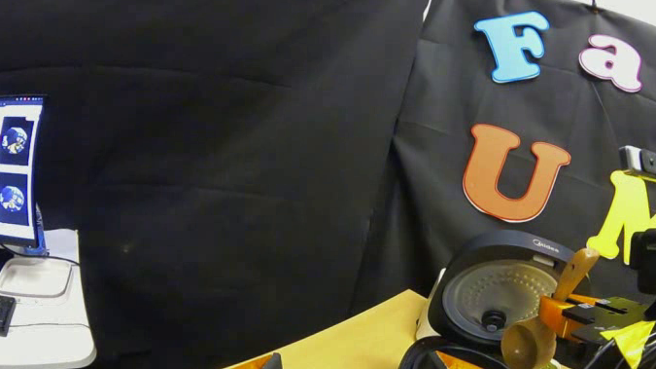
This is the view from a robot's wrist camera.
Along the camera's viewing axis, pixel (297,139) is 85 cm out.
The estimated distance from pixel (254,102) to pixel (297,139) is 17 cm.
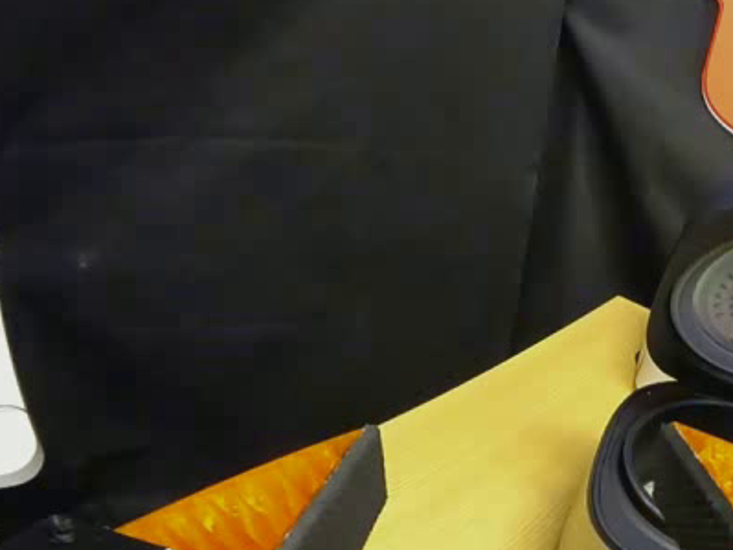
Along the camera's viewing axis, pixel (197,398) is 92 cm out.
The estimated distance from pixel (452,368) to pixel (197,398) is 51 cm.
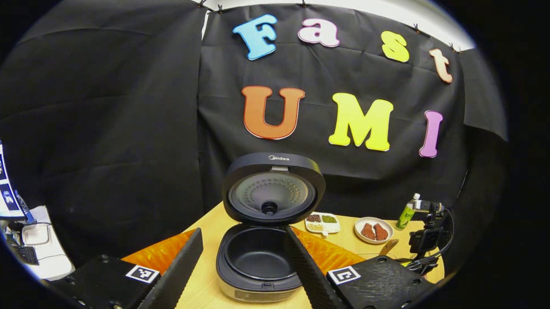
Along the camera's viewing axis, pixel (118,54) is 40 cm out.
The estimated distance from pixel (109,141) to pixel (118,54) is 44 cm.
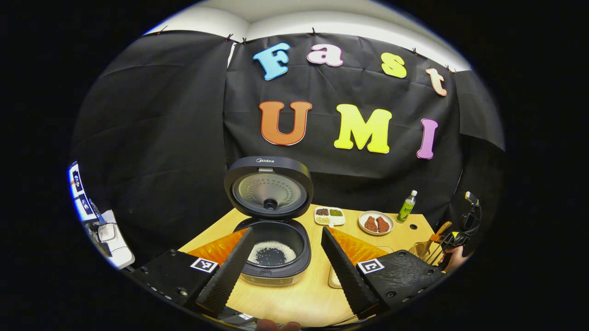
Along the camera's viewing axis, pixel (336,105) is 76 cm out.
The estimated distance from pixel (336,105) to pixel (399,180) is 65 cm.
